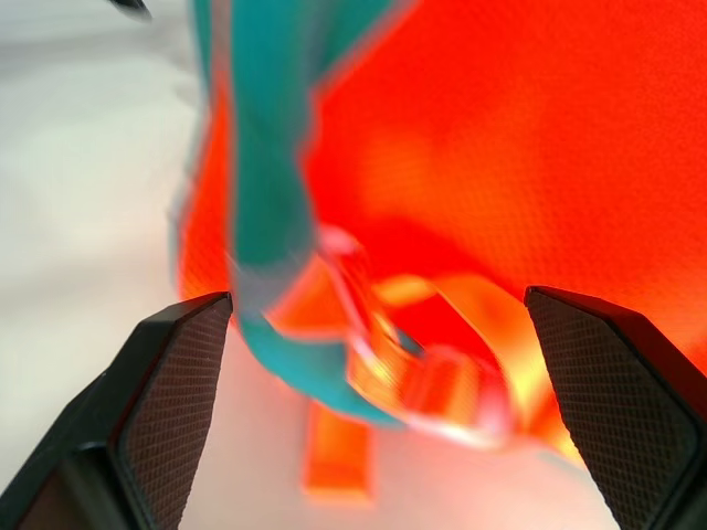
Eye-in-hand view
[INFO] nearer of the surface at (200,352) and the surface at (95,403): The surface at (95,403)
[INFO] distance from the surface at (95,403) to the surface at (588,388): 8.3 centimeters
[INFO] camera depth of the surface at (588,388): 8.1 centimeters
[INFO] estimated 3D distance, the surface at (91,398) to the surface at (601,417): 8.4 centimeters
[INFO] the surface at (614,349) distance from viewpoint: 7.3 centimeters
